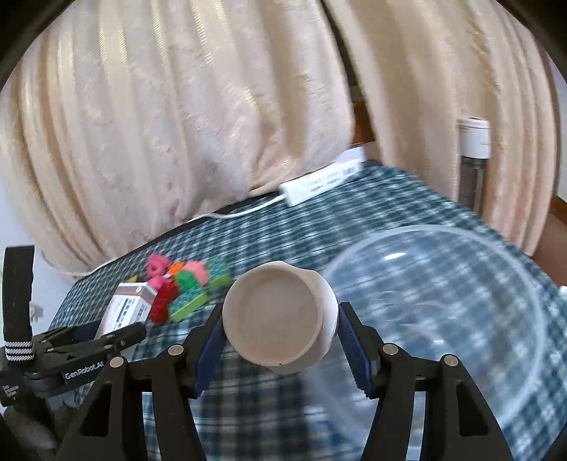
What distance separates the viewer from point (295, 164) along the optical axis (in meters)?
0.397

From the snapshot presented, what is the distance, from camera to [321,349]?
3.76 inches

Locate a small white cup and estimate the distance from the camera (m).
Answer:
[278, 317], 0.103 m

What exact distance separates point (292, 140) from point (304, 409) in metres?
0.468

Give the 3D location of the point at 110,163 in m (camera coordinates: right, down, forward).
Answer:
(-0.445, -0.219, 0.392)

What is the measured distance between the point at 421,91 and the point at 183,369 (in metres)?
0.559

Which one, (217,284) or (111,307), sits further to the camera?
(217,284)

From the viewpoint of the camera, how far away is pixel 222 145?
382mm

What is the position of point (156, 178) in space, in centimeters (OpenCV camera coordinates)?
(-31.9, -17.6, 45.7)

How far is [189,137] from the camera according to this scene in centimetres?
35.5

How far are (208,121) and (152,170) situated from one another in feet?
0.703

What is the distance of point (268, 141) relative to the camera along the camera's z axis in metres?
0.454

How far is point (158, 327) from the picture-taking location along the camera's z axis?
260 millimetres

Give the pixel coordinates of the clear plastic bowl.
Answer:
(461, 319)

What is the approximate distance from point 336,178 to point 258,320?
1.286ft

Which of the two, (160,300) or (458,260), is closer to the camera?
(458,260)

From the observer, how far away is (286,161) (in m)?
0.452

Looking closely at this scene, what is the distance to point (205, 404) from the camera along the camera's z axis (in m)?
0.158

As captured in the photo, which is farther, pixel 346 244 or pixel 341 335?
pixel 346 244
